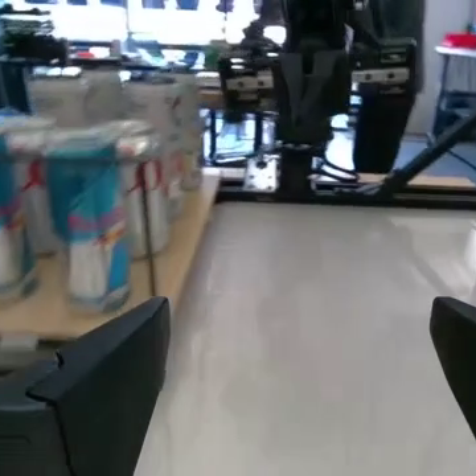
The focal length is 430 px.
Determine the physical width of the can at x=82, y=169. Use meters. Approx. 0.047 meters.
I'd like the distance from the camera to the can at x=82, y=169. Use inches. Approx. 11.4 inches.
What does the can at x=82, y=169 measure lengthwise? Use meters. Approx. 0.135 meters.
